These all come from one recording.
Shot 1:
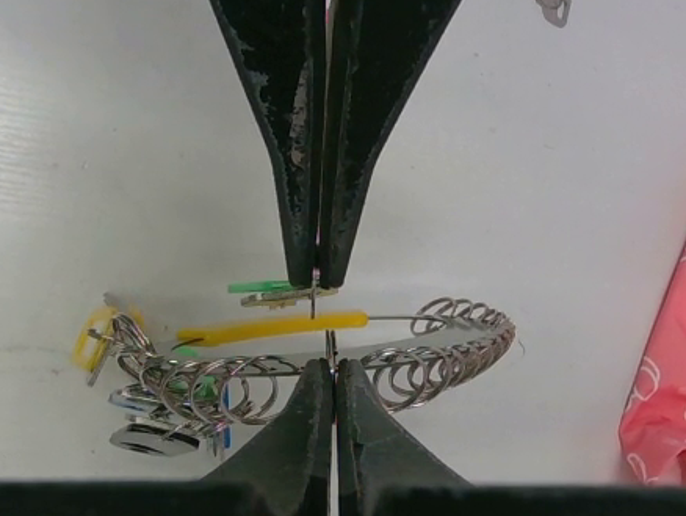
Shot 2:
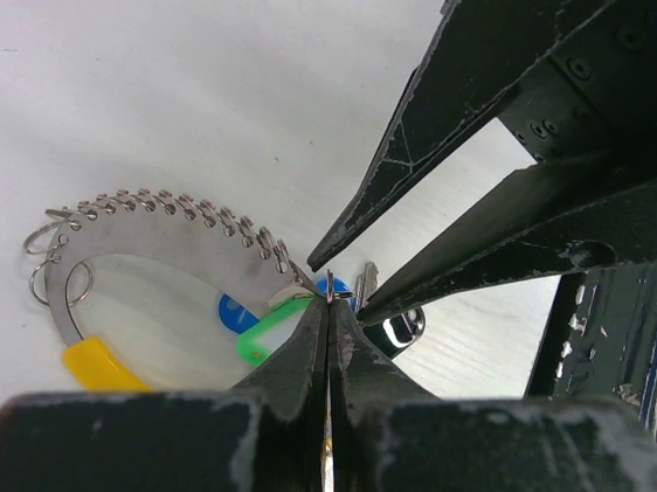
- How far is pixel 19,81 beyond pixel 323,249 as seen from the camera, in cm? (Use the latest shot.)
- 5.8 centimetres.
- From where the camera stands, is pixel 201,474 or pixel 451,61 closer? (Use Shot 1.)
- The nearer one is pixel 201,474.
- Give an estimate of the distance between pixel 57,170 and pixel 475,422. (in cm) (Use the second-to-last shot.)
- Looks like 23.4 centimetres.
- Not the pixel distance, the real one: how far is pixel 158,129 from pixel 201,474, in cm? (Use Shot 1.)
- Somewhere around 14.5 centimetres.
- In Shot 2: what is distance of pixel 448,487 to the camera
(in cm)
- Pixel 448,487 sits about 2.9 centimetres away.
